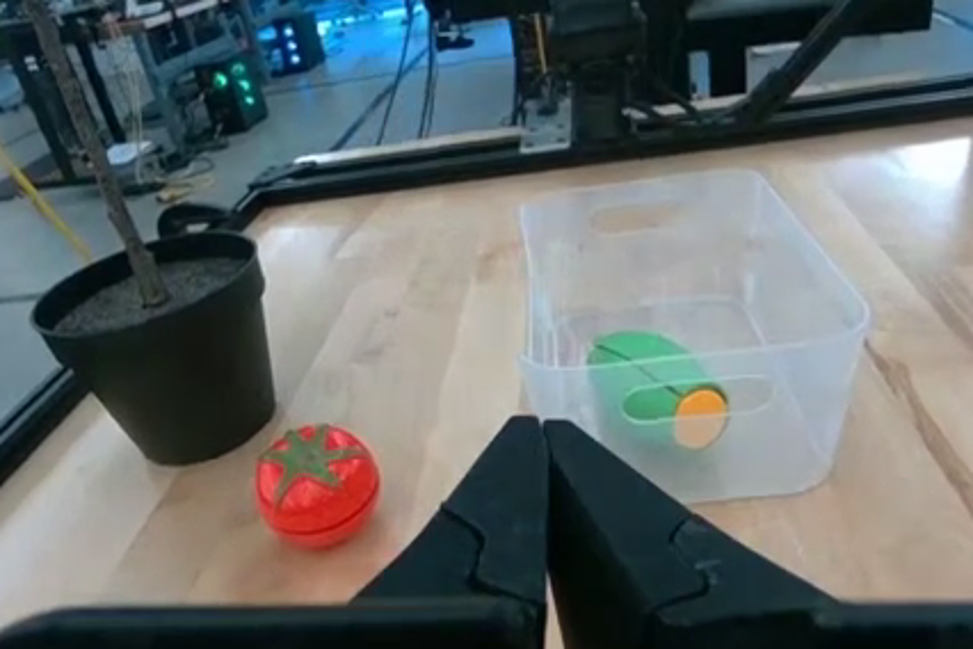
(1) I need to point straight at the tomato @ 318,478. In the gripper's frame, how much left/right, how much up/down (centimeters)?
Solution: left 8.1; down 11.4
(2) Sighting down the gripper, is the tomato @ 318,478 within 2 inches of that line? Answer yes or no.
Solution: No.
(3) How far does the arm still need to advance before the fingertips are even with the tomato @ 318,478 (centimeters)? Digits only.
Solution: 18.1
